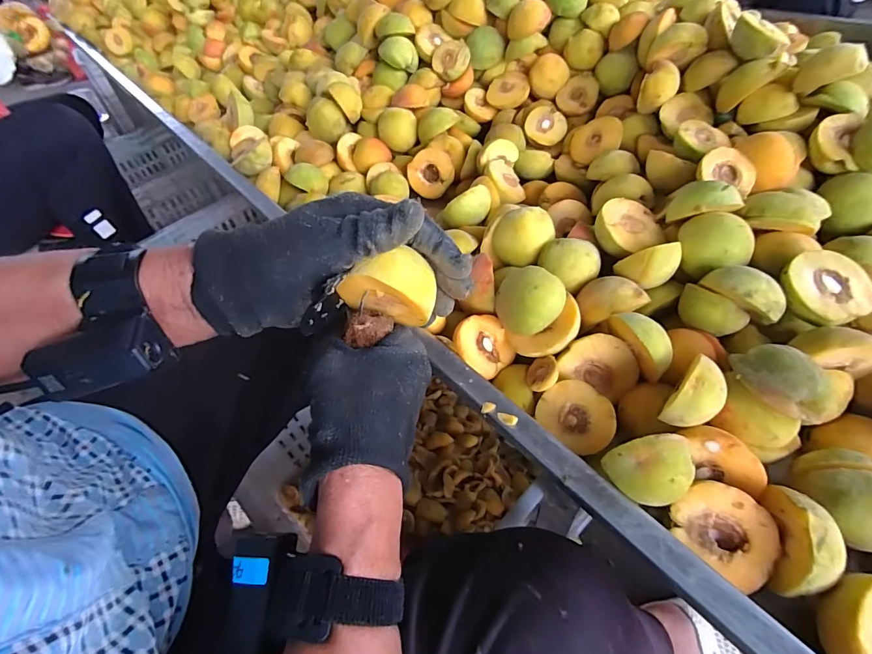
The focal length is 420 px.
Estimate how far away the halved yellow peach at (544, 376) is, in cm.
35.4
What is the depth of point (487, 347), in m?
0.371
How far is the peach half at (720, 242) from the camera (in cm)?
37.5
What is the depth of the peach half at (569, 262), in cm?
39.2
